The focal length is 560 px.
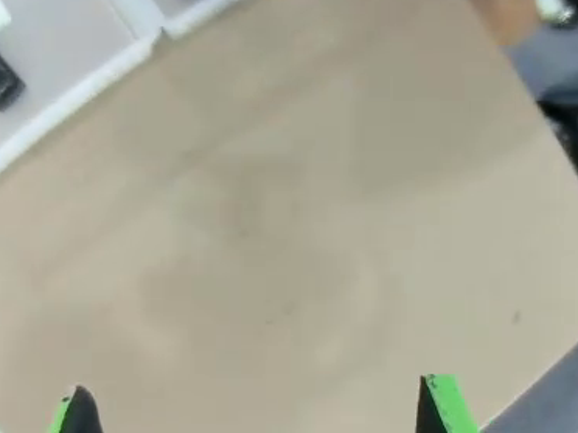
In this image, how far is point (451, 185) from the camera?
1.652ft

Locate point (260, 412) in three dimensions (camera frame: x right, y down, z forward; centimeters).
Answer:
(-2.7, 17.4, 48.0)

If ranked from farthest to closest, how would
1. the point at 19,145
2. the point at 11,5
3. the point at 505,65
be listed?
the point at 505,65 > the point at 11,5 > the point at 19,145

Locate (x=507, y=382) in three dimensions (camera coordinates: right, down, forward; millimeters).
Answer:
(220, 166, 520)

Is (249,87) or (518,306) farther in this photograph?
(518,306)

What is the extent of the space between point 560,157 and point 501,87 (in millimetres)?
95

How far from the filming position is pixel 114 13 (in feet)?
1.47

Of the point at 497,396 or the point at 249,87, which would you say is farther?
the point at 497,396

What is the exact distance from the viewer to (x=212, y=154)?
468 millimetres

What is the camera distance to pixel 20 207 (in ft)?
1.45

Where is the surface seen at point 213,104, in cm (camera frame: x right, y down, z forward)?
(-6.4, -9.5, 46.7)

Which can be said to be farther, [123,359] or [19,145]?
[123,359]

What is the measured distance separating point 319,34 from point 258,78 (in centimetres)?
6.7

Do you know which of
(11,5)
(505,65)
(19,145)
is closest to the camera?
(19,145)

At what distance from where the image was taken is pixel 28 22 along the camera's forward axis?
435mm

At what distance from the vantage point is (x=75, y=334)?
0.45 meters

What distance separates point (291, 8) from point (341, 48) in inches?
2.24

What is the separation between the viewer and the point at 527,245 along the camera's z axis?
1.703 feet

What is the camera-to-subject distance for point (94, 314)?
1.494 feet

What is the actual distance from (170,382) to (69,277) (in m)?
0.13

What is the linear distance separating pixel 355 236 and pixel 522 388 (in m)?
0.24

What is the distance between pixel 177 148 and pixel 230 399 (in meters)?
0.22

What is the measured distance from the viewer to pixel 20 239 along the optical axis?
0.44 meters
